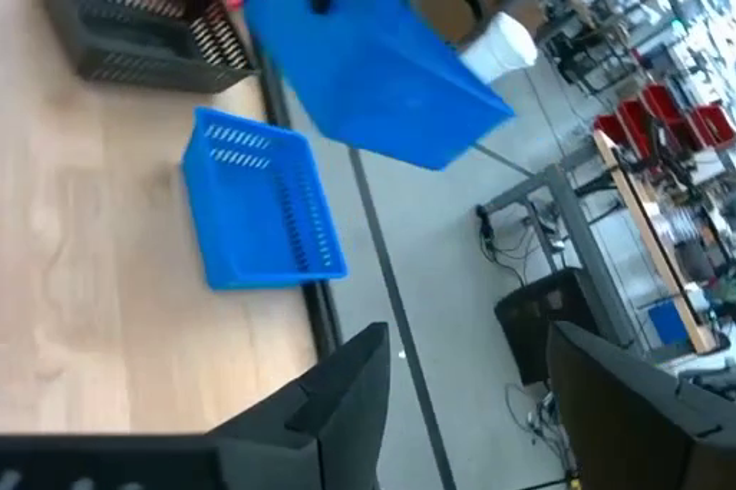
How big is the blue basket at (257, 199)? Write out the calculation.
Real size ≈ 14.2 cm
Edge pixels: (242, 119), (279, 285)
Size in pixels = √((279 − 242)² + (285 − 119)²) = 170 px
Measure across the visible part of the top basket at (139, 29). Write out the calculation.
Real size ≈ 14.7 cm
Edge pixels: (65, 46), (243, 46)
Size in pixels = 243 − 65 = 178 px
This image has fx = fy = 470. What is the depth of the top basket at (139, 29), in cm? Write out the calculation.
Distance = focal length × real size ÷ size in pixels = 470 × 14.7 ÷ 178 = 38.8 cm
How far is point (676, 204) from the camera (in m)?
2.657
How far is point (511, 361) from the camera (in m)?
2.415
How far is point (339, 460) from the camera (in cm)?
6.5
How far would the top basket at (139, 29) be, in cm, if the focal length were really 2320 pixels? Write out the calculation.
Distance = focal length × real size ÷ size in pixels = 2320 × 14.7 ÷ 178 = 191.6 cm
